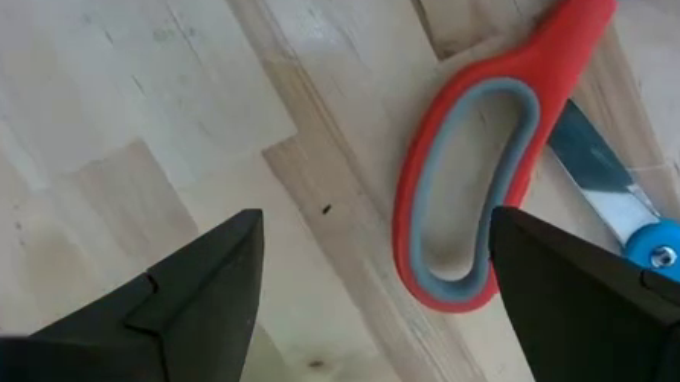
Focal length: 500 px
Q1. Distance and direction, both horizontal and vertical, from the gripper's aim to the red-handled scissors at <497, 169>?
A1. right by 3.2 cm, up by 0.4 cm

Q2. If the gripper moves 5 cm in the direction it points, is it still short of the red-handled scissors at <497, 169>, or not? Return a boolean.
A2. false

